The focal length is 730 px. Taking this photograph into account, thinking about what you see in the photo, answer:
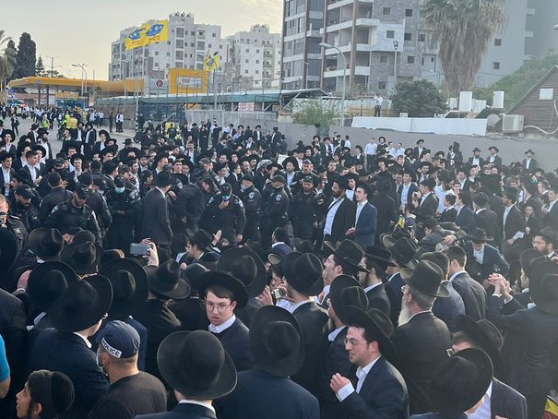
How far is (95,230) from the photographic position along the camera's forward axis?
9757 millimetres

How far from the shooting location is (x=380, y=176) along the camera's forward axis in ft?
56.0

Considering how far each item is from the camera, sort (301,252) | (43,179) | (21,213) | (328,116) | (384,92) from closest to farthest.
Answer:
(301,252)
(21,213)
(43,179)
(328,116)
(384,92)

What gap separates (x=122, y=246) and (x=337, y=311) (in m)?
6.92

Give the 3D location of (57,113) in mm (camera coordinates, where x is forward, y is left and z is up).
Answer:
(56746, 17752, 7719)

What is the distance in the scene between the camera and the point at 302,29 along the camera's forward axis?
79.7 m

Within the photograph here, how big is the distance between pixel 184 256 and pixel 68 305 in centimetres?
499

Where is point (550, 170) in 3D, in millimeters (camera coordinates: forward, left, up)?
(25947, -9178, 1372)

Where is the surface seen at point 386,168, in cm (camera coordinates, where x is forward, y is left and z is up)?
(1866, -267, 105)

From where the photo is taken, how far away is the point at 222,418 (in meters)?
4.33

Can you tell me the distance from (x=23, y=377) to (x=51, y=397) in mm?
1660

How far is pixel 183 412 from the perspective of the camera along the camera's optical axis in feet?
11.5

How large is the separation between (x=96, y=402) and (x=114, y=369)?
0.40 meters

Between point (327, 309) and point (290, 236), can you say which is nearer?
point (327, 309)

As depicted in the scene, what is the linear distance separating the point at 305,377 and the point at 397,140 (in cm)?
2854

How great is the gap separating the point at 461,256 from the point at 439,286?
1581mm

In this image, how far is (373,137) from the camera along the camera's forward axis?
112 feet

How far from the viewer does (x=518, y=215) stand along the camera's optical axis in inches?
546

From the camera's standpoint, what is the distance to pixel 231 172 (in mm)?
17156

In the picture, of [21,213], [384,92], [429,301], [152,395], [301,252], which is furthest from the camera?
[384,92]

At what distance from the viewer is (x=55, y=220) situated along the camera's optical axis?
9351 mm

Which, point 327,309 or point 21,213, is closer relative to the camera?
point 327,309

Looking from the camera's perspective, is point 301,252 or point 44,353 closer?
point 44,353
